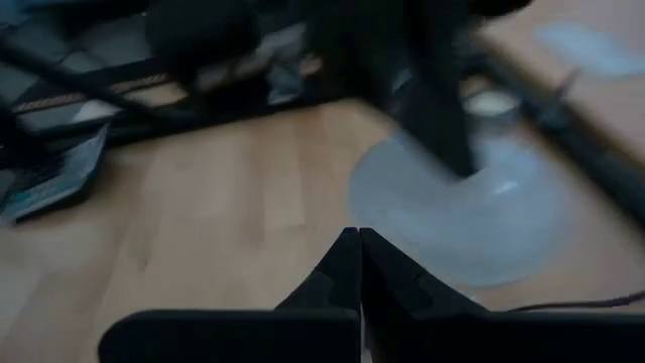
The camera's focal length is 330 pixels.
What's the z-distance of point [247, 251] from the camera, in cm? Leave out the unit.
33.8

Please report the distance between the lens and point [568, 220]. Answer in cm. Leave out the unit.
30.5

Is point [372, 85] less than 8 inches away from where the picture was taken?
yes

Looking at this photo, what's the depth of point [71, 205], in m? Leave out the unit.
0.432

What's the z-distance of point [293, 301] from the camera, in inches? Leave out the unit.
2.4

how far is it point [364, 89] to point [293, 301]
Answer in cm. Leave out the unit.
10.8

